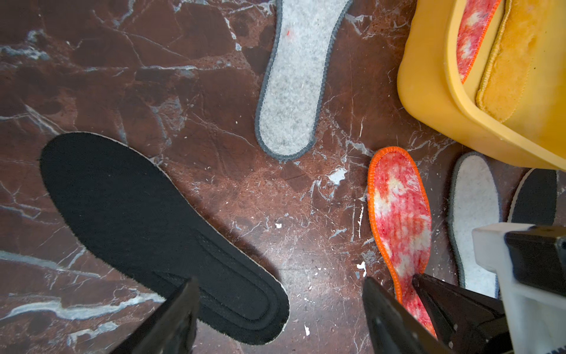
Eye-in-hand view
Would a move to the left bring the gripper in line with the insole @ [121, 204]?
=> Yep.
Give me the range from the camera to the insole @ [121, 204].
=> 0.16 m.
